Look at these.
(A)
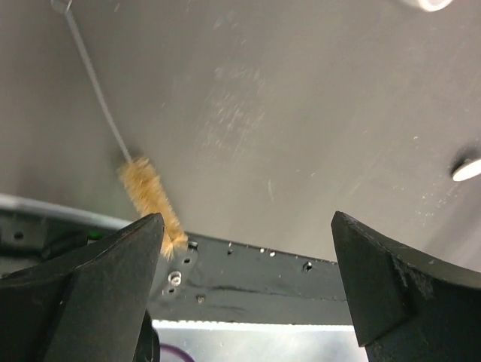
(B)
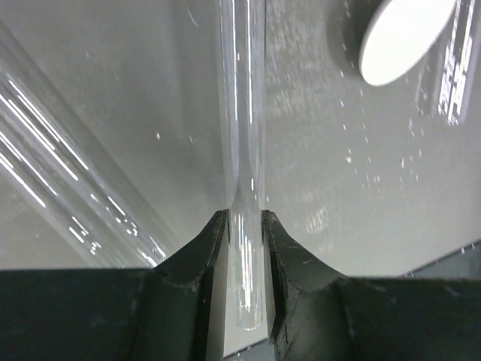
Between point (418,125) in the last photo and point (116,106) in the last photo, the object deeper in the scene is point (418,125) in the last photo.
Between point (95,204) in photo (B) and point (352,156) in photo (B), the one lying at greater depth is point (352,156) in photo (B).
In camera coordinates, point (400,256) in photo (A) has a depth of 9 centimetres.
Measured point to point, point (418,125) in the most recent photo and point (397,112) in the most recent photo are 2 centimetres apart.
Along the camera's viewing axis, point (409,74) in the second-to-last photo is 30 centimetres out.
